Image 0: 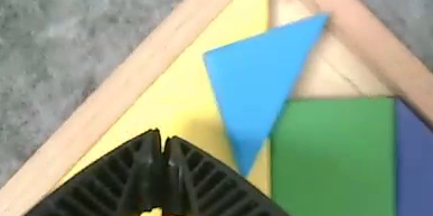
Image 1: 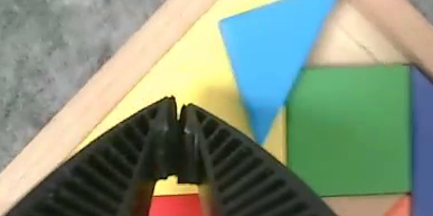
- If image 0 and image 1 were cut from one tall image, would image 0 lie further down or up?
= up
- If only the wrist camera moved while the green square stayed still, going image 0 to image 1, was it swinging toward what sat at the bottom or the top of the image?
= the bottom
